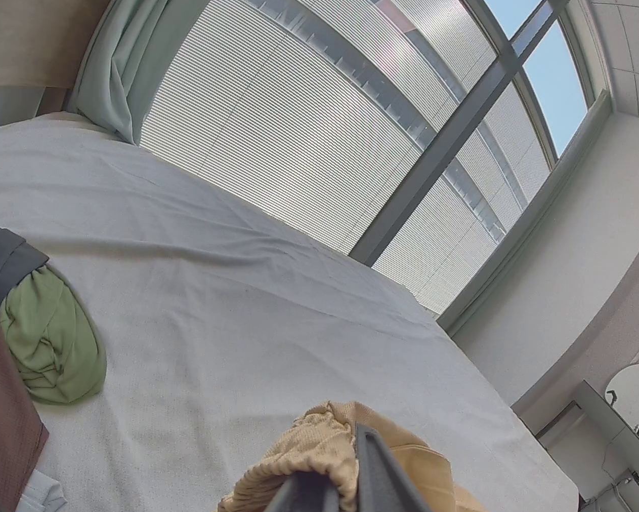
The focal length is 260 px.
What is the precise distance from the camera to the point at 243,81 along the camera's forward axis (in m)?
0.968

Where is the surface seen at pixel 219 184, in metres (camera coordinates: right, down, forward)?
(-0.444, -0.322, 1.135)

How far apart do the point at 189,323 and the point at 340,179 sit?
3.773ft

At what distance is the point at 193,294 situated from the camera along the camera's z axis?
392 millimetres

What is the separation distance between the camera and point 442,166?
1354mm

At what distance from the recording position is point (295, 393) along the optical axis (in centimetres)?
33.5

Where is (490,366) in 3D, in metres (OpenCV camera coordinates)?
(1.274, 0.796, 1.599)

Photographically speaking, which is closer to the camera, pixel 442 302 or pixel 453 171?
pixel 453 171

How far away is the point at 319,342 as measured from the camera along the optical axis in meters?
0.490

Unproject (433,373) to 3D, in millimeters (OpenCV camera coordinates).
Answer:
(333, 339, 675)

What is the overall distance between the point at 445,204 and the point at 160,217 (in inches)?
59.30

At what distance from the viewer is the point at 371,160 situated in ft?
4.421

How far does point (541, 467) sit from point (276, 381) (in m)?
0.897

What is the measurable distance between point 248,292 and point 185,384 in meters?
0.252

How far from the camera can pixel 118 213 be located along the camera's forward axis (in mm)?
439

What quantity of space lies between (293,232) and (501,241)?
63.05 inches

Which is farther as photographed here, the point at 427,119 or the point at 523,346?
the point at 523,346

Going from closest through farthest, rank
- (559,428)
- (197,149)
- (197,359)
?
(197,359) < (197,149) < (559,428)

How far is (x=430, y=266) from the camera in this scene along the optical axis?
1698mm

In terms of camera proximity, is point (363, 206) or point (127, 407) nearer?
point (127, 407)

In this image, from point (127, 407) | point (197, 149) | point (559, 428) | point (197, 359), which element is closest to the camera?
point (127, 407)

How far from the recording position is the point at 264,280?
1.902 ft

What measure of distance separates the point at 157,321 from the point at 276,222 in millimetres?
863
